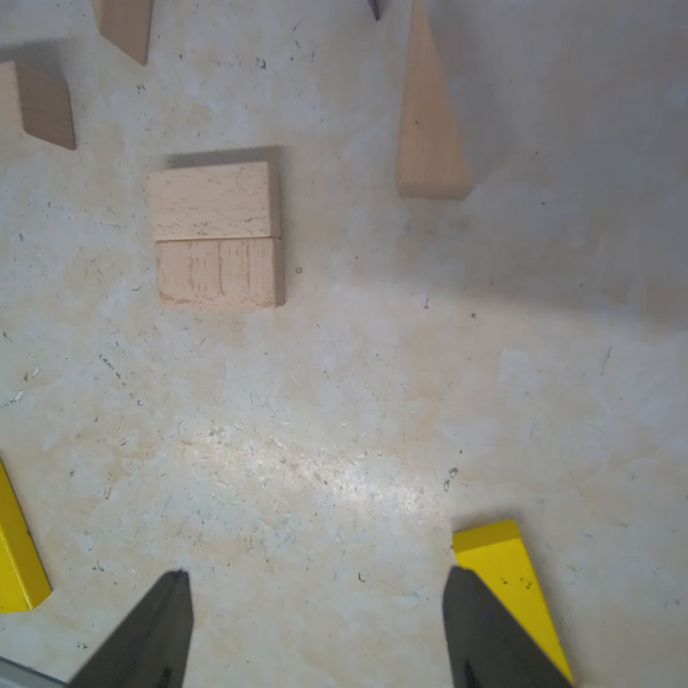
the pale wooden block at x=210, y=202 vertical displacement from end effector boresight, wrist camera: up: 6 centimeters
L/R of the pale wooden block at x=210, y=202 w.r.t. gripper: left
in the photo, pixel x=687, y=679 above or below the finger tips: below
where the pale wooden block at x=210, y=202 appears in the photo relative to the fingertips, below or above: above
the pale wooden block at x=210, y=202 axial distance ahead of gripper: 12 centimeters
